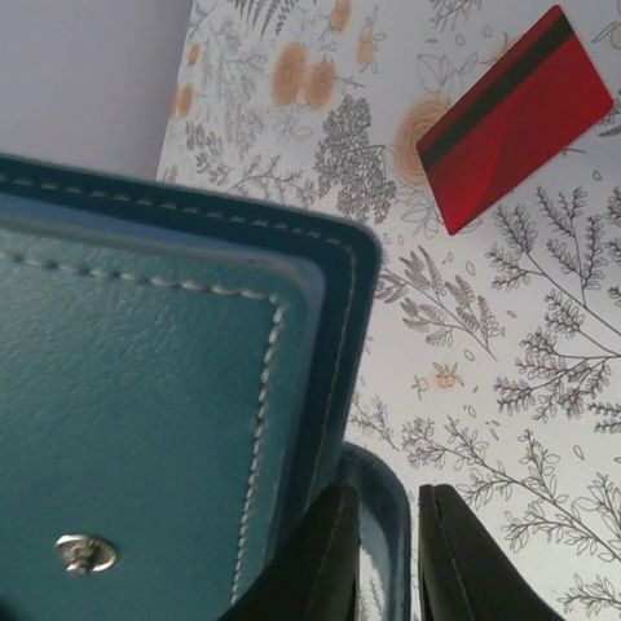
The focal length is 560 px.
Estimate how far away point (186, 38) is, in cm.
49.7
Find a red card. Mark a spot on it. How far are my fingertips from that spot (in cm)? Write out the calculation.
Where the fingertips would meet: pixel (396, 513), depth ≈ 9.5 cm
Red card: pixel (537, 100), depth ≈ 21.7 cm
Ahead = object depth - fingertip depth = 21.7 - 9.5 = 12.2 cm
Right of the fingertips ≈ 5.8 cm
Down from the fingertips ≈ -11.8 cm
Total distance = √(ahead² + right² + down²) = √(12.2² + 5.8² + (-11.8)²) = 17.9 cm
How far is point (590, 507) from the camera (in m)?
0.19
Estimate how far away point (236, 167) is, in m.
0.41
